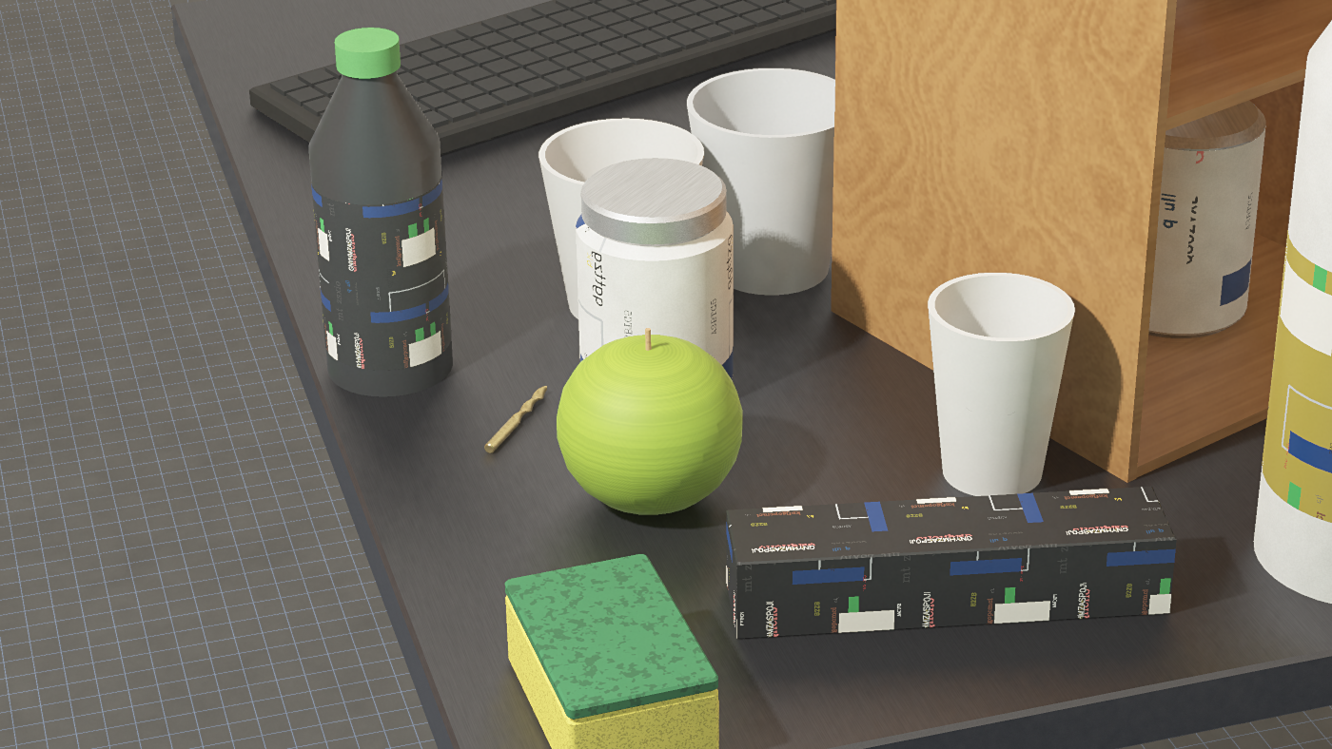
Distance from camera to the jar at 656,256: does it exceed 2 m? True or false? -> False.
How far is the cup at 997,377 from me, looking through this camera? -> 1.21 m.
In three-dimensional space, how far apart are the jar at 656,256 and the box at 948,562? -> 0.22 m.
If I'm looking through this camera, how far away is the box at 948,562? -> 1.14 m.
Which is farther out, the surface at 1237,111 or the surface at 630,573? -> The surface at 1237,111.
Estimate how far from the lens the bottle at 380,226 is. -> 1.29 m.
